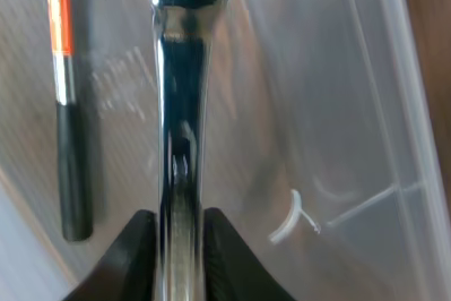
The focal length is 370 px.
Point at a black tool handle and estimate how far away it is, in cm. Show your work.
Location: (75, 191)
Endpoints: (57, 173), (87, 170)
Span in pixels = √((87 - 57)² + (173 - 170)²) = 30 px
Physical span ≈ 1.6 cm
Depth = focal length × physical span / span in pixels = 370 × 1.6 / 30 = 19.7 cm
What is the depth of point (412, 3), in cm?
21.8
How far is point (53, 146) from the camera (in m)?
0.204
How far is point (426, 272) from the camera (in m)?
0.282
